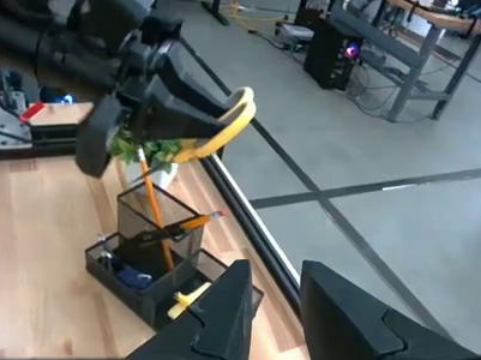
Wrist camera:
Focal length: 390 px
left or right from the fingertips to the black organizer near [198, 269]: Left.
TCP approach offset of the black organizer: 38.0 cm.
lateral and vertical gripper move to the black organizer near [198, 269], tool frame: Left 7.7 cm and down 20.6 cm.
